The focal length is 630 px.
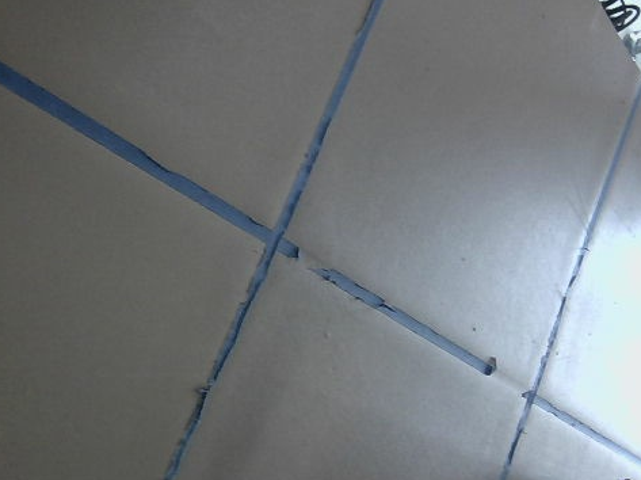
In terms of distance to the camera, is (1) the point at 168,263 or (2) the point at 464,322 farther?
(2) the point at 464,322

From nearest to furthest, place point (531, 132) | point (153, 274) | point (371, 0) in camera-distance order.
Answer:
point (153, 274) < point (371, 0) < point (531, 132)

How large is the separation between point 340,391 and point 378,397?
45 millimetres

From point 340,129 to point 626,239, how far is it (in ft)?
1.60

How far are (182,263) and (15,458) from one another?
0.14 meters

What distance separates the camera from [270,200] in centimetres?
42.3

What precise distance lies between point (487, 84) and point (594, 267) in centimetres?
28.8

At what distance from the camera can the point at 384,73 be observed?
48.4cm

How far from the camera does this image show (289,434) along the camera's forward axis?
45.1 cm

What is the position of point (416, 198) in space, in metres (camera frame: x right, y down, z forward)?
(0.078, -0.033, 0.521)

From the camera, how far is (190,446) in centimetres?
39.6

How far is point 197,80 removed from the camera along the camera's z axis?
380mm

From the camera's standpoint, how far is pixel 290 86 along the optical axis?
0.43 m

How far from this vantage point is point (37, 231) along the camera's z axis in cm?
32.4

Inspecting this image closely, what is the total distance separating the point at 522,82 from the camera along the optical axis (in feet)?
1.98

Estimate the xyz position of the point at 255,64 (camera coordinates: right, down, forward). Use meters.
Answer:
(-0.042, -0.112, 0.407)

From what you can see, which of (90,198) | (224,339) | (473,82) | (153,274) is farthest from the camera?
(473,82)

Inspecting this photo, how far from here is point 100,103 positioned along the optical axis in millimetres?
342

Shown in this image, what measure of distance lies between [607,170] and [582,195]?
0.06 meters

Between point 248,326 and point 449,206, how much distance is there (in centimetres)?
22.3

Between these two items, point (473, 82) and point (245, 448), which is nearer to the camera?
point (245, 448)

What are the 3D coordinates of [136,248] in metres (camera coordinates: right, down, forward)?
(-0.107, 0.005, 0.362)

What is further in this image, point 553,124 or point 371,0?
point 553,124
